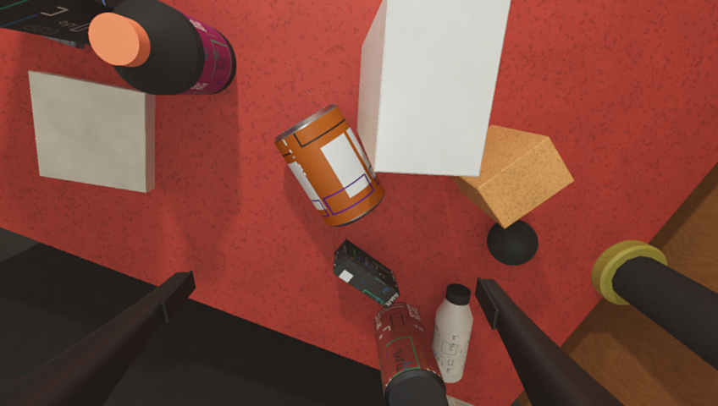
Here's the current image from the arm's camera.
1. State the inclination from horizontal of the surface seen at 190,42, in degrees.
54
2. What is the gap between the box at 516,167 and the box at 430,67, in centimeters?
5.4
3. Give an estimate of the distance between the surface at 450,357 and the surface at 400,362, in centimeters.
11.0
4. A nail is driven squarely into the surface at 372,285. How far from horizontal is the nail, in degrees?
90
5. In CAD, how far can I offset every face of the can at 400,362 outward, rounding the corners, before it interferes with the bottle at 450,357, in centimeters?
1.3
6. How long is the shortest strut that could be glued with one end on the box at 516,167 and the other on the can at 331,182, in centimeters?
7.4
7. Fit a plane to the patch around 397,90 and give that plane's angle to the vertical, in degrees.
90
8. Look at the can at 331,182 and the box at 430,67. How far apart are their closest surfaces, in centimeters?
0.4
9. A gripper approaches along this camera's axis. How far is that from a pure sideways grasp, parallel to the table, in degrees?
71
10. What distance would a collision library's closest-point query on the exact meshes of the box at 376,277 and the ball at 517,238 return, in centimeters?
11.9
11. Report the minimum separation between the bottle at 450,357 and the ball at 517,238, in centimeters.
5.3
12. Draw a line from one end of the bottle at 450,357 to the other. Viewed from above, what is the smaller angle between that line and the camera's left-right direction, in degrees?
87
